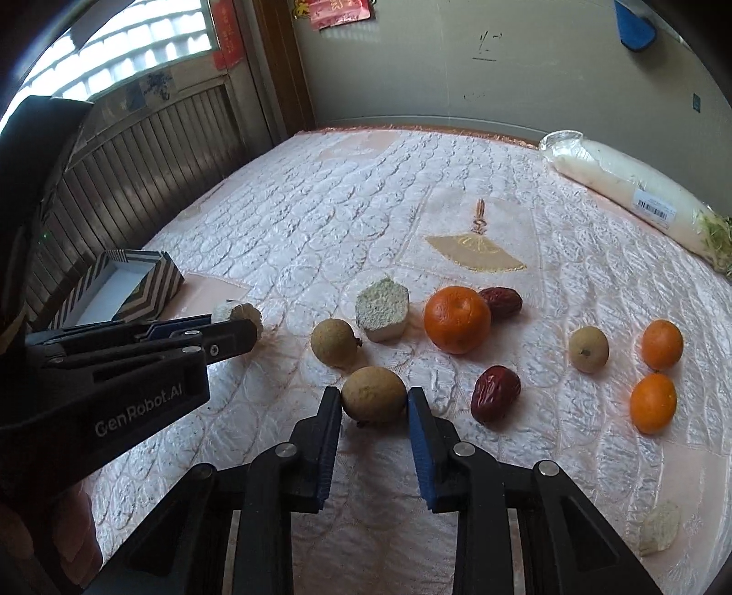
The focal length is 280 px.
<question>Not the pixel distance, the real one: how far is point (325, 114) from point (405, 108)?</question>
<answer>23.2 cm</answer>
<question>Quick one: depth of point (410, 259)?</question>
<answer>19.2 cm</answer>
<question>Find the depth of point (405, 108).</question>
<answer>53.5 cm</answer>
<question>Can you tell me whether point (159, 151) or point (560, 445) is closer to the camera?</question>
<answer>point (560, 445)</answer>
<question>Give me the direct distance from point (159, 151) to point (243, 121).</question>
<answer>23.0 cm</answer>
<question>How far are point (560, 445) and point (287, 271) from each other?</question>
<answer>20.4 cm</answer>
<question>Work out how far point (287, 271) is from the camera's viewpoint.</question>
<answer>20.0 cm</answer>
